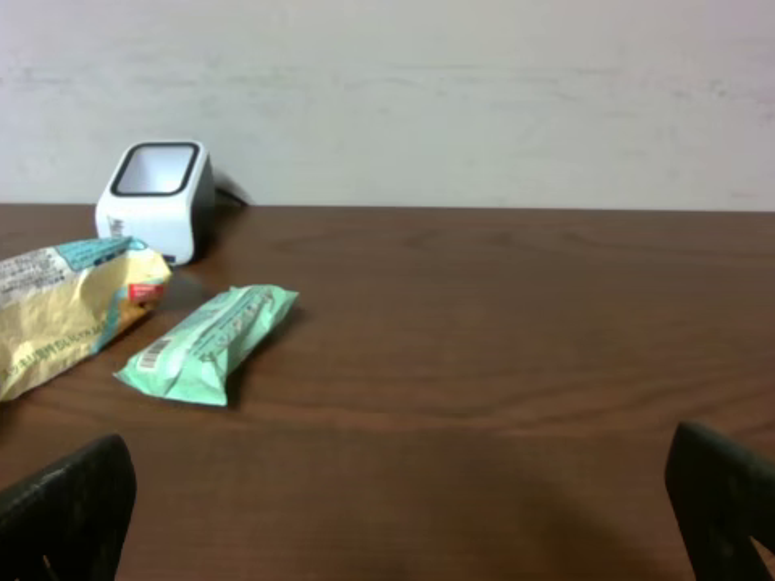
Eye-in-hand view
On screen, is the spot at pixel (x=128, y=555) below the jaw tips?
Yes

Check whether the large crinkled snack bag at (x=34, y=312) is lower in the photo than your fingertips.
No

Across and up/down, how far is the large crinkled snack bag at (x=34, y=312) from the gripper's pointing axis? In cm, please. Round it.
Left: 24 cm, then down: 9 cm

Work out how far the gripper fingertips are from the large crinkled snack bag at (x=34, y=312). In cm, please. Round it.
About 35 cm

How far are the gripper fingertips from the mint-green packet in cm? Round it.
About 27 cm

